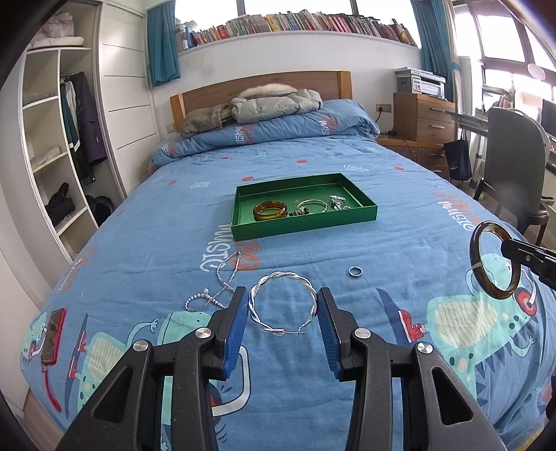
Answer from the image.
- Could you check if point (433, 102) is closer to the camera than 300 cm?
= Yep.
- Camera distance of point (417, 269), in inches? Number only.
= 11.8
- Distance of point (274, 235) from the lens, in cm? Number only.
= 41.3
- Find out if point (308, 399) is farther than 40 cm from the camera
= Nope.
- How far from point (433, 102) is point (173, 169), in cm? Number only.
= 200.9
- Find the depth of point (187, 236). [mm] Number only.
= 450
